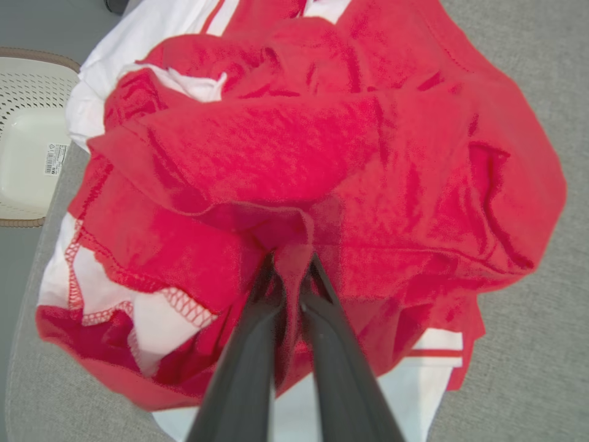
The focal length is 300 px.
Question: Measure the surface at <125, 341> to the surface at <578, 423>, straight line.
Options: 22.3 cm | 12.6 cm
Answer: 22.3 cm

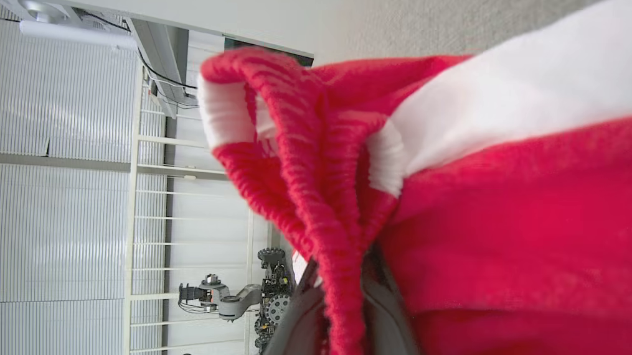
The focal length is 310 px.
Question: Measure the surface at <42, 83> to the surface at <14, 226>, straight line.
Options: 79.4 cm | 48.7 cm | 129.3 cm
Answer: 79.4 cm

